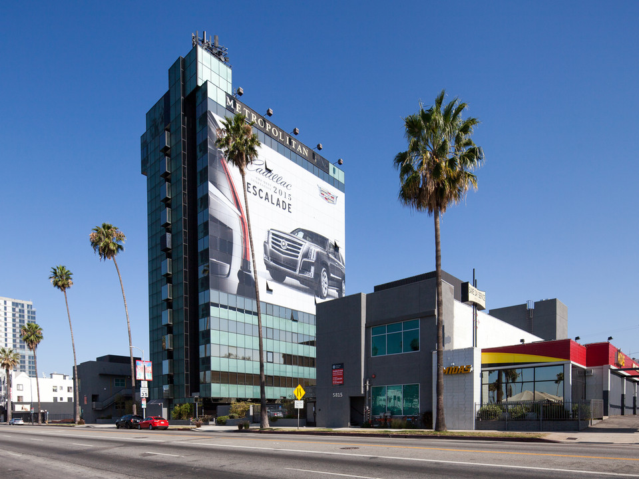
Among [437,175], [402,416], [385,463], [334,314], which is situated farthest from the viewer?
[334,314]

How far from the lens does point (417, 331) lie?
35000mm

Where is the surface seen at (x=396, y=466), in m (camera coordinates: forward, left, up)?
(13.40, -1.99, -5.87)

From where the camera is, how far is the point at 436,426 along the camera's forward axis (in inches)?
1041

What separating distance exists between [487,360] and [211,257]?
44213 millimetres

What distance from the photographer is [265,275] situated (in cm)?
7650

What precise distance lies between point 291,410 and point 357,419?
820 cm

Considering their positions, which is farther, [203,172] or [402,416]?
[203,172]

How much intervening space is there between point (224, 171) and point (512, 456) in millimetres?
61802

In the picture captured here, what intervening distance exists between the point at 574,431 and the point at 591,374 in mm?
9330

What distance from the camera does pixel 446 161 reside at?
95.1 ft

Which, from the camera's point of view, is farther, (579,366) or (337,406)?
(337,406)

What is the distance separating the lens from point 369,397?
37312mm

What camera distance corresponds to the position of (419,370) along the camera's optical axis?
34.5 metres

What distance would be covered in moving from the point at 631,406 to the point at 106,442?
1549 inches

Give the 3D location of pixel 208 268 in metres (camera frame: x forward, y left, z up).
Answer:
(68.06, 14.55, -3.80)

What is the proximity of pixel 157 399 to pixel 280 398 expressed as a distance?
17036mm

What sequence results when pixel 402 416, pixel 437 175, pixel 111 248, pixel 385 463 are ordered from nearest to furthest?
pixel 385 463, pixel 437 175, pixel 402 416, pixel 111 248

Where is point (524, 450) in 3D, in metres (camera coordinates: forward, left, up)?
(16.62, -6.56, -6.78)

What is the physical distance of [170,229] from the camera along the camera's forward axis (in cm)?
7356

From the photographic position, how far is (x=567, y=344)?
29.9 metres

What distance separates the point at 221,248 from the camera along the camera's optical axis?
69.6 m

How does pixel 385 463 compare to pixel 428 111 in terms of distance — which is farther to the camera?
pixel 428 111
